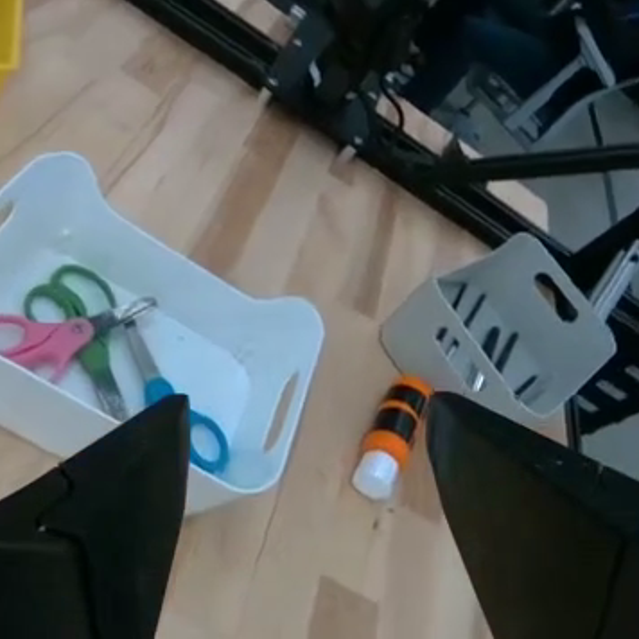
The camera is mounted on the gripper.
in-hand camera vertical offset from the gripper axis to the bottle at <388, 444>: down: 165 mm
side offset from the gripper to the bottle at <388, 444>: right: 75 mm
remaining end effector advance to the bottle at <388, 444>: 258 mm
